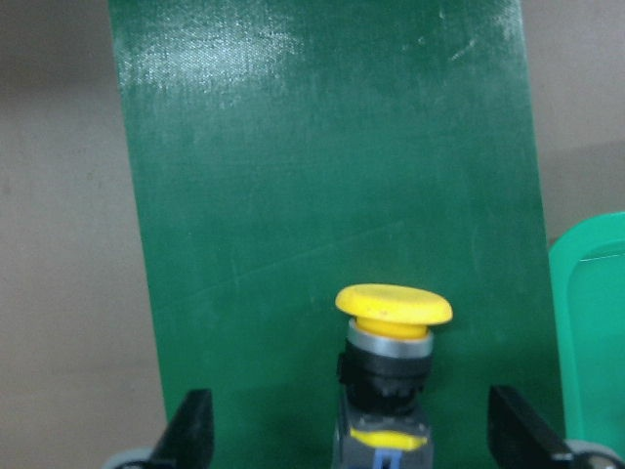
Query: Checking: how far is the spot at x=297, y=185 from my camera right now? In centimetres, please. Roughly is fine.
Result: around 17 cm
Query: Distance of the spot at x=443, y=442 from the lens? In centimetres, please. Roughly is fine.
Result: around 17 cm
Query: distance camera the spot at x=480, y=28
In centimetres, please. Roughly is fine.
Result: around 16 cm
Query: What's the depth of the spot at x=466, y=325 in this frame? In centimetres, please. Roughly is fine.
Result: around 17 cm
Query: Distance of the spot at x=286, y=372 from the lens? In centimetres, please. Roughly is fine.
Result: around 17 cm
